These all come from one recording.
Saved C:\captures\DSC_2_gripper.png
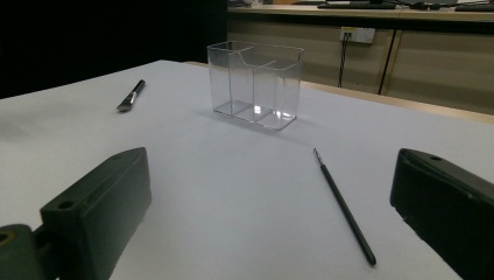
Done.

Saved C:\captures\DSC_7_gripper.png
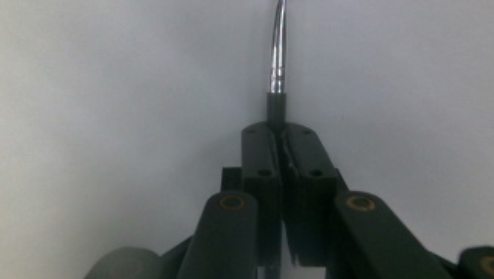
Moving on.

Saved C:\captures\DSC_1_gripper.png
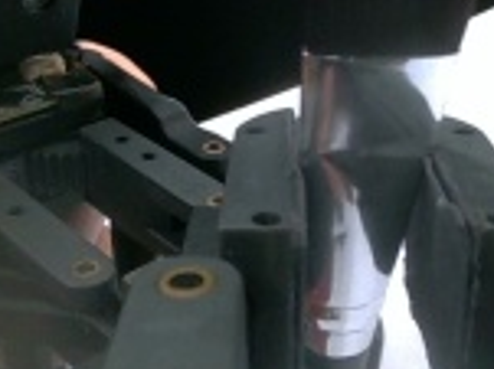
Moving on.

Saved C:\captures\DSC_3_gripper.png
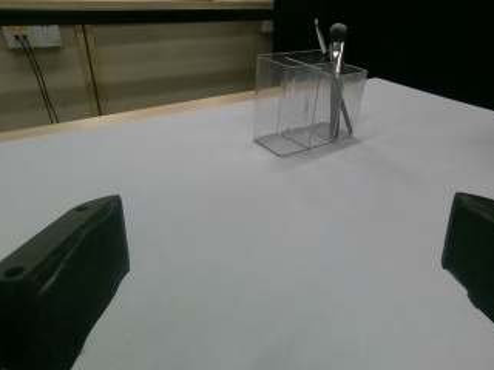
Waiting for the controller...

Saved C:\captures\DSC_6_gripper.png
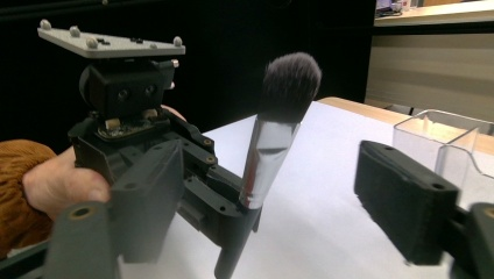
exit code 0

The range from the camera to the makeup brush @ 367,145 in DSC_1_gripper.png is 81 millimeters.
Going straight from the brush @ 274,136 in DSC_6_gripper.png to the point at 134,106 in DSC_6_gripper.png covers 119 millimeters.
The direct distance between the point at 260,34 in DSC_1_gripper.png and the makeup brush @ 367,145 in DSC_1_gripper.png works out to 1274 millimeters.
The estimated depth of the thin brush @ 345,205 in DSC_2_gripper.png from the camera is 222 millimeters.
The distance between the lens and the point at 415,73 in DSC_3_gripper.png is 1060 millimeters.
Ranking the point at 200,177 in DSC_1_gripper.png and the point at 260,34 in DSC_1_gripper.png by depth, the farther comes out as the point at 260,34 in DSC_1_gripper.png.
